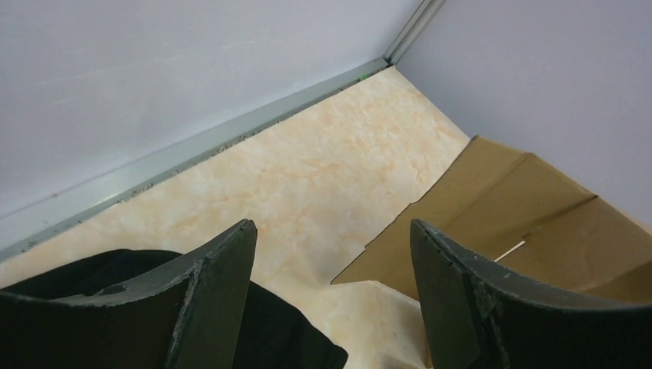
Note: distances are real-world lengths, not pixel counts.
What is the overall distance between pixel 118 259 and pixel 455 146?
54.8 centimetres

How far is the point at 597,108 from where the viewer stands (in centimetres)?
58.8

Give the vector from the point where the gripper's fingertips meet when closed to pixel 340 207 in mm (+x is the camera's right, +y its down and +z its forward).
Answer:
(11, 6, 219)

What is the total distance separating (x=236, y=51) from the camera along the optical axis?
11.91 inches

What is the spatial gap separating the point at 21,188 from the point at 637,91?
0.81 meters

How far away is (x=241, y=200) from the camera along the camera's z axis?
1.016 ft

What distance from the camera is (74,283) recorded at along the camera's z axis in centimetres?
18.8

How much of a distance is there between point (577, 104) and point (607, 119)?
5.6 centimetres

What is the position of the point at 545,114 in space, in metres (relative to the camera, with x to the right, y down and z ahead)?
(0.412, -0.136, 0.634)

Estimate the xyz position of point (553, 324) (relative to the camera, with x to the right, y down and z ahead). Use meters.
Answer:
(0.036, 0.023, 0.053)

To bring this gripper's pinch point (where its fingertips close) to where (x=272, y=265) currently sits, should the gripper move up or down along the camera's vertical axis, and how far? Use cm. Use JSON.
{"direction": "down", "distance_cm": 5.1}

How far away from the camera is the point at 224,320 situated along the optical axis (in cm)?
10.5

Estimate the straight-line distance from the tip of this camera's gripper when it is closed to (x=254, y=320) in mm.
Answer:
136

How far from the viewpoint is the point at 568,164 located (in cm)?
65.0

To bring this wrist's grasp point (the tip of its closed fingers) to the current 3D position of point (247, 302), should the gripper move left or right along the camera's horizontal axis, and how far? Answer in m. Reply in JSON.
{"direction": "left", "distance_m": 0.062}

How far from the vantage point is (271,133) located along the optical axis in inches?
14.99

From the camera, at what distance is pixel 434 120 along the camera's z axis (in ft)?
2.02

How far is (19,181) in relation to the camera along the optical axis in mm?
222

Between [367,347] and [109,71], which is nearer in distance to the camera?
[109,71]

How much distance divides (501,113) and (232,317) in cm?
70.2

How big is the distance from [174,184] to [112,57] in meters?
0.11

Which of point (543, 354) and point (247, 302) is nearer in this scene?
point (543, 354)

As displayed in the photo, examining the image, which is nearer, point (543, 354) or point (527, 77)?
point (543, 354)

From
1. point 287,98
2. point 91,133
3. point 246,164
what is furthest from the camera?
point 287,98

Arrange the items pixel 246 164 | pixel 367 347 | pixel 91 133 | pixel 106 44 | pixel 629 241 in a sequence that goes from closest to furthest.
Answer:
pixel 106 44, pixel 629 241, pixel 91 133, pixel 367 347, pixel 246 164

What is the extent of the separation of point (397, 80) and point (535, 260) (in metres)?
0.46

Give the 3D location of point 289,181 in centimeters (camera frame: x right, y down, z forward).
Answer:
(-4.4, -0.4, 35.2)
